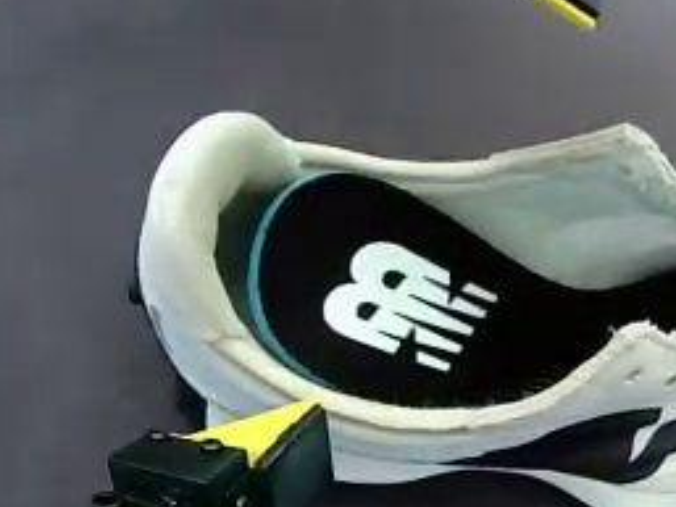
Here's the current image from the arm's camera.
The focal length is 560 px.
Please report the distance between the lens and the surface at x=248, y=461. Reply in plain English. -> The estimated depth of the surface at x=248, y=461 from the camera is 88 millimetres.
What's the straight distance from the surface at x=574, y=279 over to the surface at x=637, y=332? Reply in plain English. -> The distance separating the surface at x=574, y=279 and the surface at x=637, y=332 is roughly 55 millimetres.
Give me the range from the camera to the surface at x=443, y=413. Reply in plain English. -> The z-distance from the camera to the surface at x=443, y=413 is 119 millimetres.
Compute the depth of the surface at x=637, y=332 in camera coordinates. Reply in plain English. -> Relative to the camera, the surface at x=637, y=332 sits at a depth of 99 millimetres.
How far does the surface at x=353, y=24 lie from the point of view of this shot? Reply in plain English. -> From the lens, the surface at x=353, y=24 is about 302 millimetres away.
